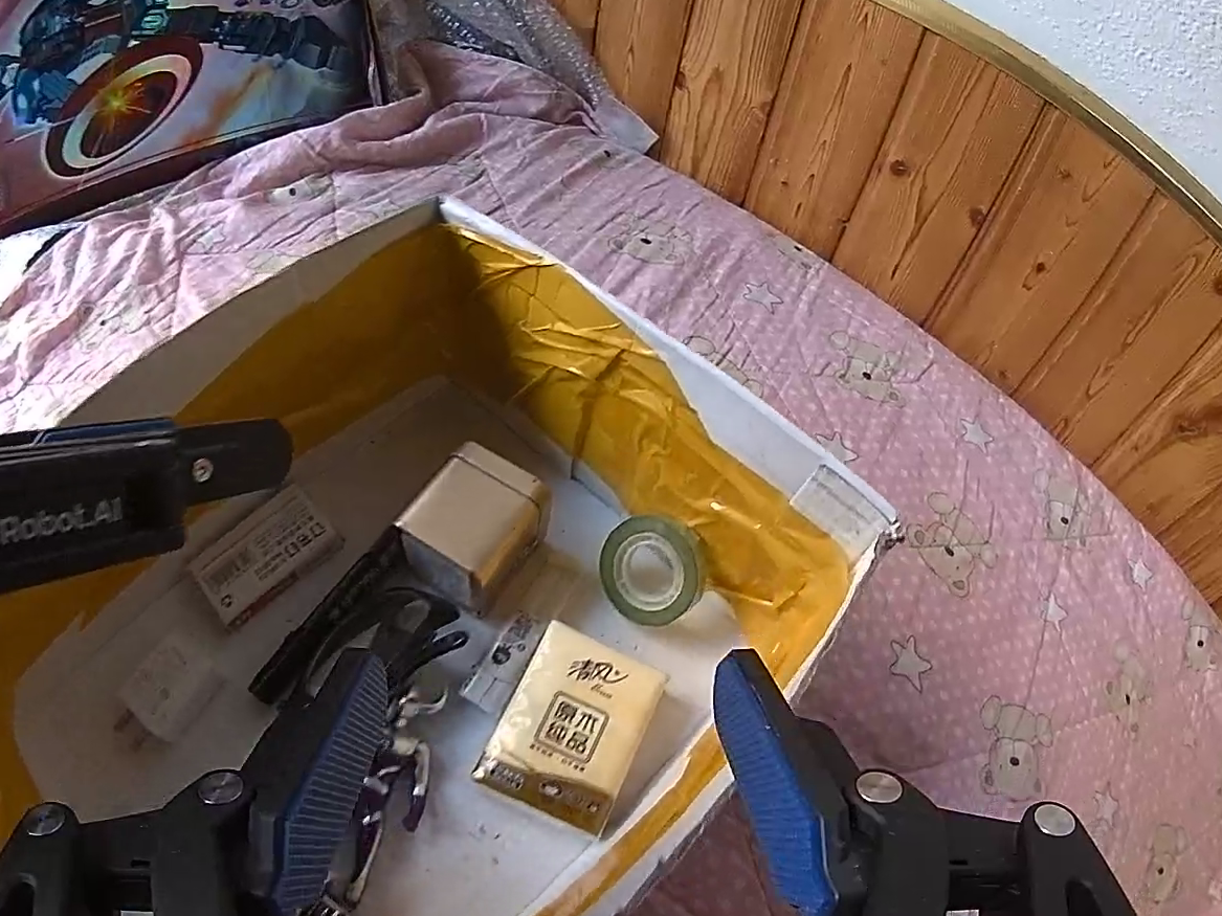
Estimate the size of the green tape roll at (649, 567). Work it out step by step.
Actual size ≈ 5.0 cm
Edges: (648, 515), (653, 626)
Size in the image = √((653 - 648)² + (626 - 515)²) = 111 px
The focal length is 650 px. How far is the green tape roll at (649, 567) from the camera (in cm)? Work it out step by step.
Distance from the camera = focal length × actual size / size in the image = 650 × 5.0 / 111 = 29.3 cm
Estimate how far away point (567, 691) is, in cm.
24.1
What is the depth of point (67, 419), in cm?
17.7
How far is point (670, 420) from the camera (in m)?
0.24
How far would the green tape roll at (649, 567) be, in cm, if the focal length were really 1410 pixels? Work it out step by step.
Distance from the camera = focal length × actual size / size in the image = 1410 × 5.0 / 111 = 63.5 cm
